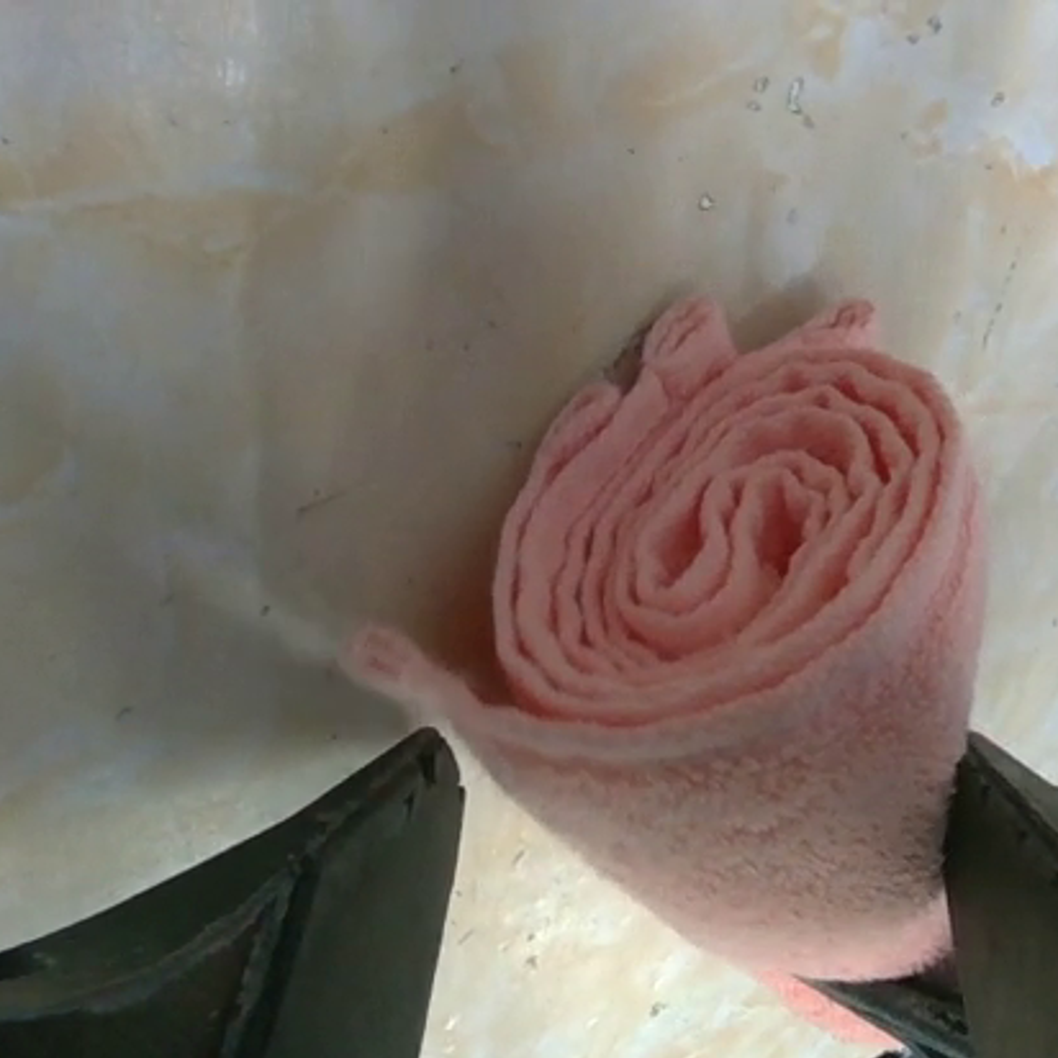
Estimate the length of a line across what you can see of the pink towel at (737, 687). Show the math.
Real span ≈ 6.9 cm
Edge pixels: (597, 865), (953, 416)
Span in the image = √((953 - 597)² + (865 - 416)²) = 573 px
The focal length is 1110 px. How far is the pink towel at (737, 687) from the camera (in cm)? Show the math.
Distance from the camera = focal length · real span / span in the image = 1110 · 6.9 / 573 = 13.4 cm
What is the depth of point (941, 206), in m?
0.178
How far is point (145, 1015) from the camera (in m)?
0.065
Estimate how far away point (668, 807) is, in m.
0.128
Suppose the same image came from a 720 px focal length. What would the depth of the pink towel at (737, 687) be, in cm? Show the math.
Distance from the camera = focal length · real span / span in the image = 720 · 6.9 / 573 = 8.7 cm
